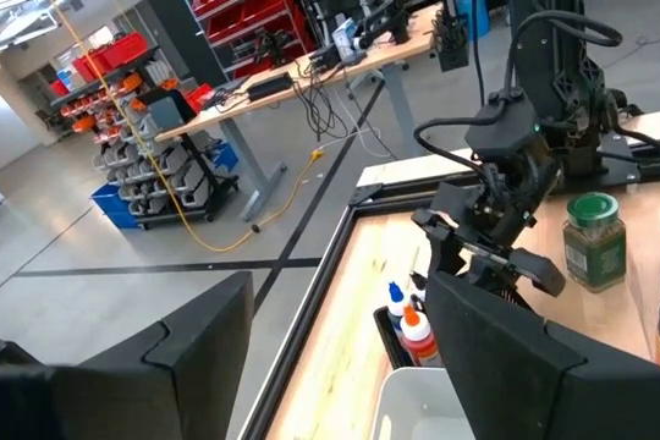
Suppose the picture were reflected as in a mirror. Where would the gripper sit relative to the green-lidded jar, right or left?
Options: right | left
right
After the wrist spins the camera half a turn around its viewing axis, where would the green-lidded jar be relative to the bottle at (418, 341): right or left?
Options: left | right
left
If objects were handed over in order from the top of the image to the bottom, which of the green-lidded jar or the bottle at (418, 341) would be handed over last?
Options: the bottle | the green-lidded jar
the bottle
